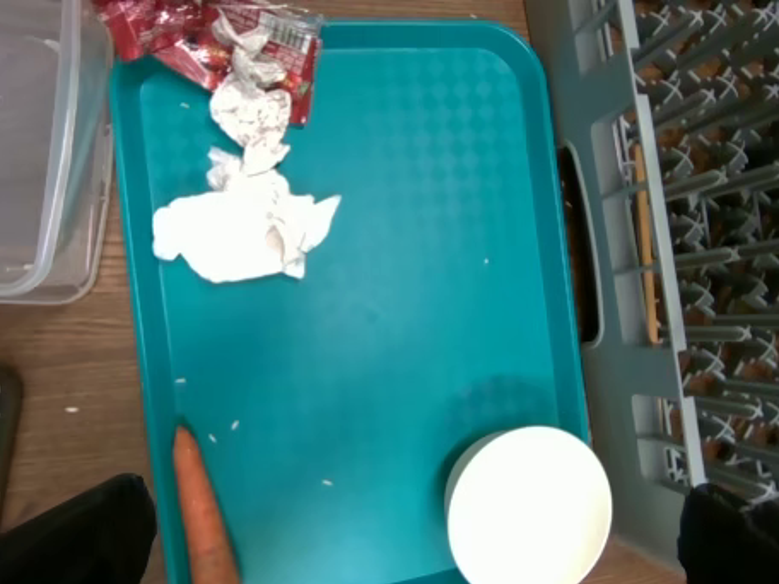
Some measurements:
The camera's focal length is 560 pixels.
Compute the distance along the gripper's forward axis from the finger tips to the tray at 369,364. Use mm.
264 mm.
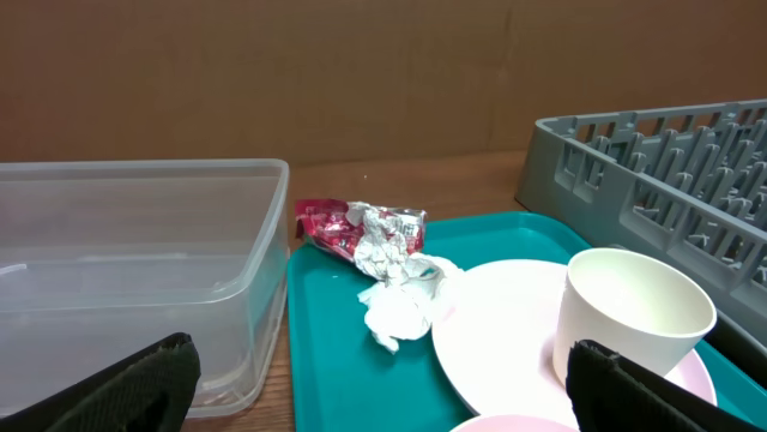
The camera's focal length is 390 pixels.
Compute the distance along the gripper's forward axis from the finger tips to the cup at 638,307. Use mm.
136 mm.
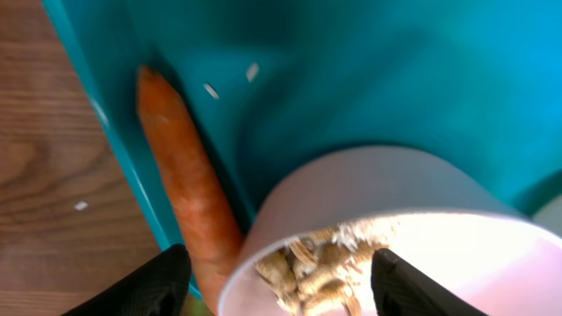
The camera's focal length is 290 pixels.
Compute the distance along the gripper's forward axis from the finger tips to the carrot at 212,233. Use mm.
22 mm.
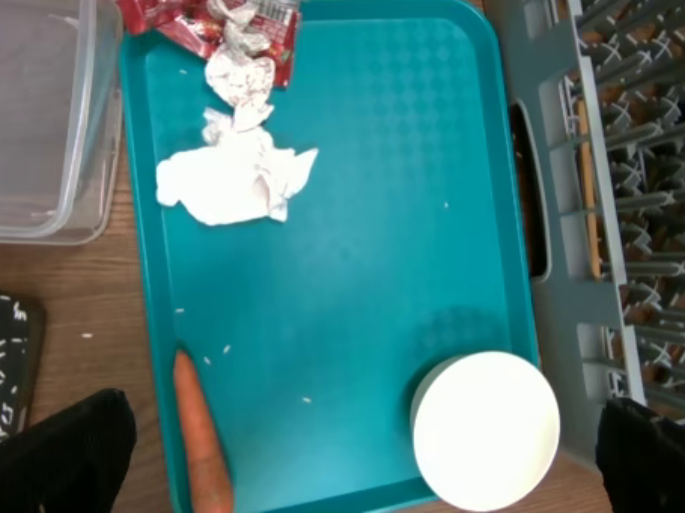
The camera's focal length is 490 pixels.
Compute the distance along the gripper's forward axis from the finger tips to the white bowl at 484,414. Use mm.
203 mm.
